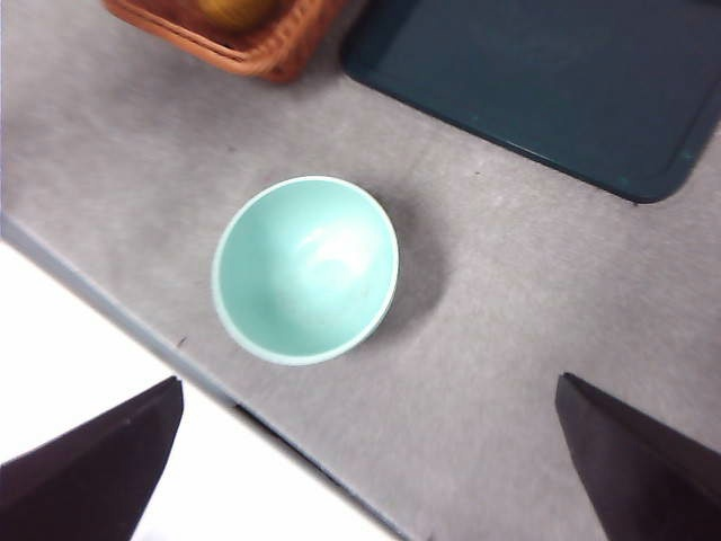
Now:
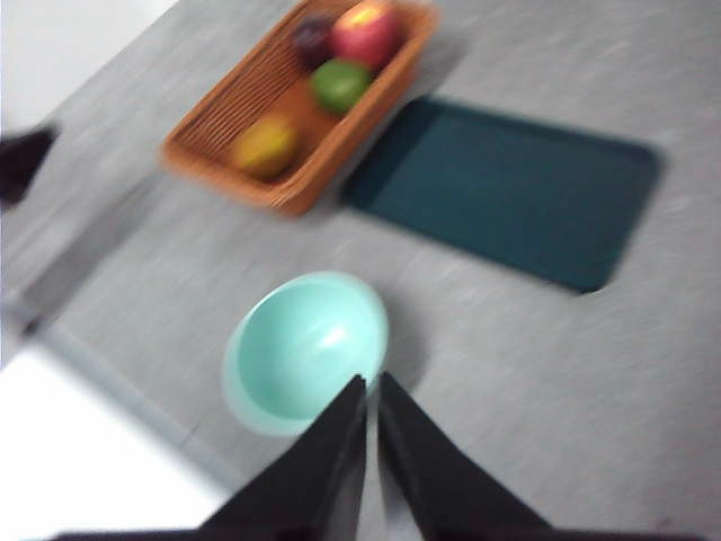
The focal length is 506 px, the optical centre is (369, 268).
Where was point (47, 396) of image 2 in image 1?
[11, 298]
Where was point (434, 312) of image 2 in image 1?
[456, 219]
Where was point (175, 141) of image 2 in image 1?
out of view
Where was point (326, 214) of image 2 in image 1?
[320, 81]
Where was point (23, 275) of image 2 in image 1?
out of view
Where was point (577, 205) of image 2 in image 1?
[648, 82]
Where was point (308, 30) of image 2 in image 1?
out of view
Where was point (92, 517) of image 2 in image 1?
hidden
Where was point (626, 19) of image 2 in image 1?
out of view
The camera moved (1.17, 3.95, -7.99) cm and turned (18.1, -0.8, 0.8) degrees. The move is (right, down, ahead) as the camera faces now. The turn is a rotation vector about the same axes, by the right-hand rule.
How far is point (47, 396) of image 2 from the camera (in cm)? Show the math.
In image 1: (11, 298)
Lens distortion: small
Without the rotation = (11, 298) rotated by (-18.1, 0.8, -0.8) degrees = (-3, 472)
Shift in y = 472 − 396 = 76 px
Pixels from centre = 472 − 268 = 204 px
Depth = (focal length × move down − pixels from centre × move ahead) ÷ shift = (506 × 3.95 − 204 × (-7.99)) ÷ 76 = (1998.7 − (-1629.96)) ÷ 76 = 3628.66 ÷ 76 = 47.7 cm
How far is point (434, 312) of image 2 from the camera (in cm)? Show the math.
In image 1: (456, 219)
Lens distortion: small
Without the rotation = (456, 219) rotated by (-18.1, 0.8, -0.8) degrees = (466, 380)
Shift in y = 380 − 312 = 68 px
Pixels from centre = 380 − 268 = 112 px
Depth = (focal length × move down − pixels from centre × move ahead) ÷ shift = (506 × 3.95 − 112 × (-7.99)) ÷ 68 = (1998.7 − (-894.88)) ÷ 68 = 2893.58 ÷ 68 = 42.6 cm
